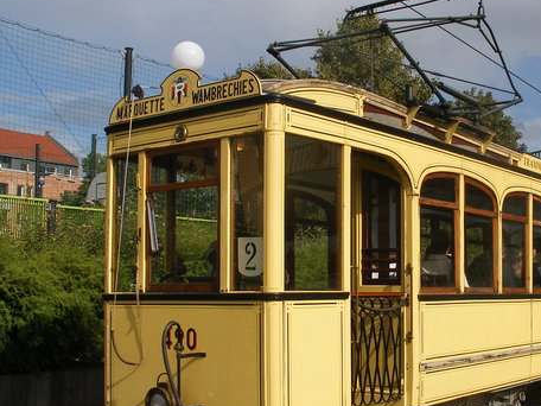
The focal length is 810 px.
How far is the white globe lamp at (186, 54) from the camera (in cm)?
612.1
